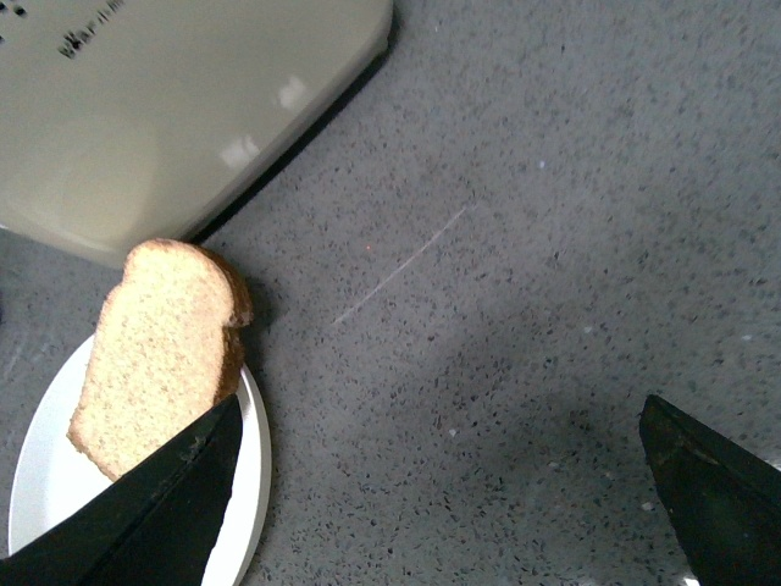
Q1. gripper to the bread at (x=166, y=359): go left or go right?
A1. Left, no doubt.

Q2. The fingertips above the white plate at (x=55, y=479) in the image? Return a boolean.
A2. True.

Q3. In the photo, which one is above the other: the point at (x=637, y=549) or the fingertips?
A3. In the photo, the fingertips are above the point at (x=637, y=549).

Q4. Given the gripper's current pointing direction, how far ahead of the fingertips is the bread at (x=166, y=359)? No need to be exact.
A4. Estimated 13 cm.

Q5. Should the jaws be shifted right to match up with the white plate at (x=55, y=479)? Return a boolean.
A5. false

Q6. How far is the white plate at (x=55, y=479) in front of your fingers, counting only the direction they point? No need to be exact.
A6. 12 cm more.

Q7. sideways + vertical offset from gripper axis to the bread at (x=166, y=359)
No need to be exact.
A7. You'd move 13 cm left and 8 cm down.

